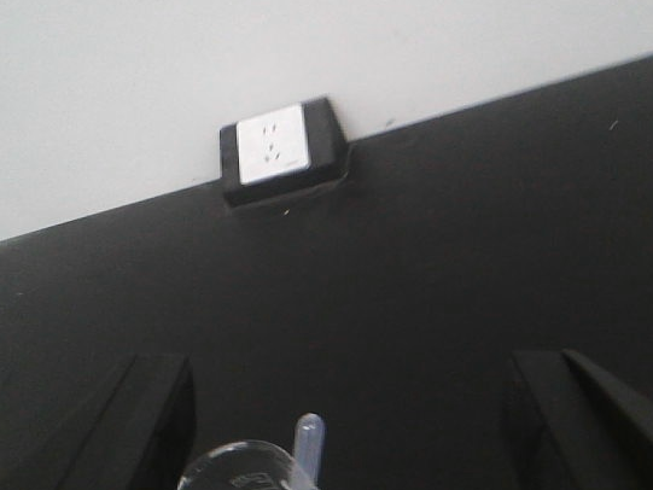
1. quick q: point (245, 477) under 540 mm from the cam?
Yes.
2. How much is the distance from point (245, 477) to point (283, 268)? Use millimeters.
288 mm.
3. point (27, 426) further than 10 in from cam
Yes.
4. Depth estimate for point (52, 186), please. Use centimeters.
84.0 cm.
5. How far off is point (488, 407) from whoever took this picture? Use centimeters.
37.7 cm.
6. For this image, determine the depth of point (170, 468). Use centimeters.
10.2 cm.
